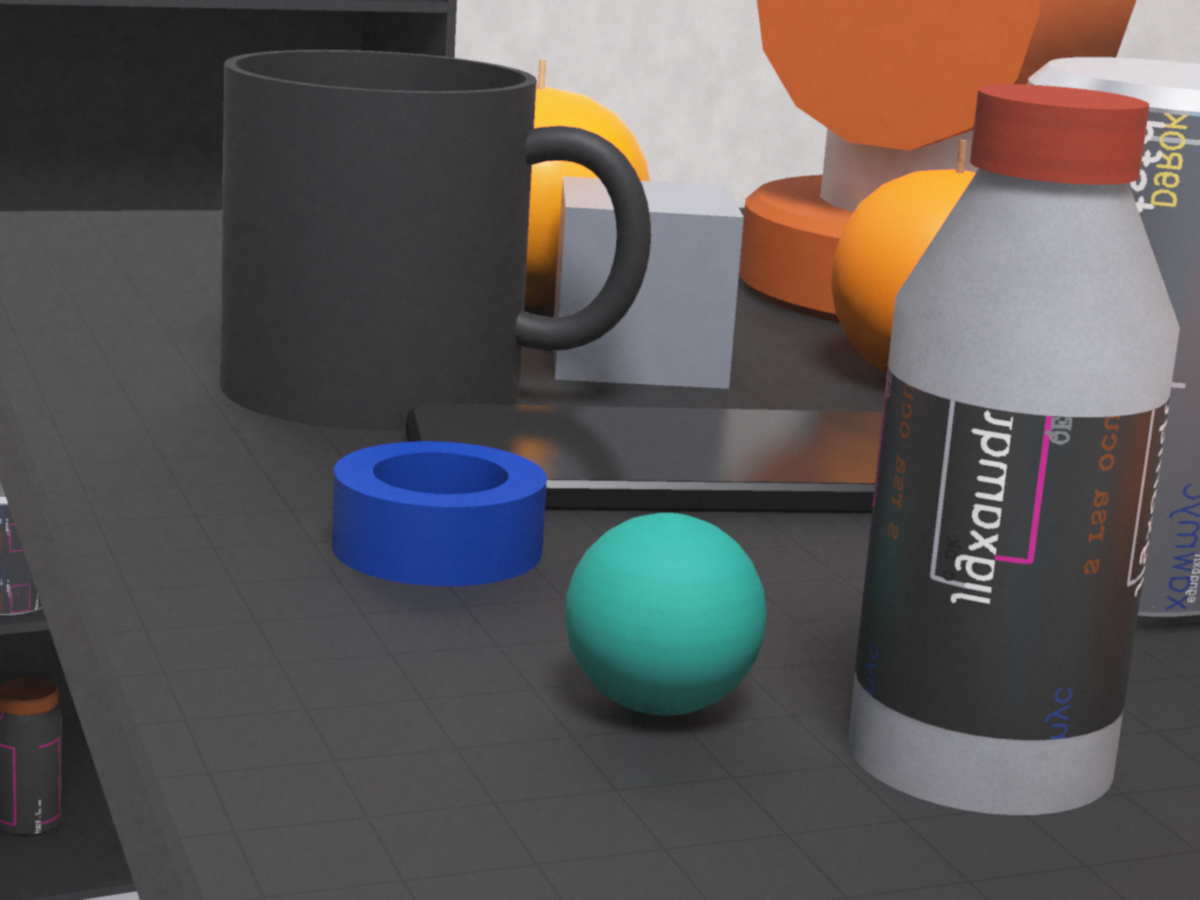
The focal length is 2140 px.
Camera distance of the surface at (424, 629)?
about 46.0 centimetres
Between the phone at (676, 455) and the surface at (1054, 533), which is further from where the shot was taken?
the phone at (676, 455)
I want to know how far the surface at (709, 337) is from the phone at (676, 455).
about 10.3 centimetres
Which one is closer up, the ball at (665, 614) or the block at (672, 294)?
the ball
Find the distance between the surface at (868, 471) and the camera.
about 56.4 centimetres
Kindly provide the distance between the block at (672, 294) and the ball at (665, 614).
about 26.6 centimetres
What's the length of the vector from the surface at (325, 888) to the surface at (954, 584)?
about 12.3 centimetres
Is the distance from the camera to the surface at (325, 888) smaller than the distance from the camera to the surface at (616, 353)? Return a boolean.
true
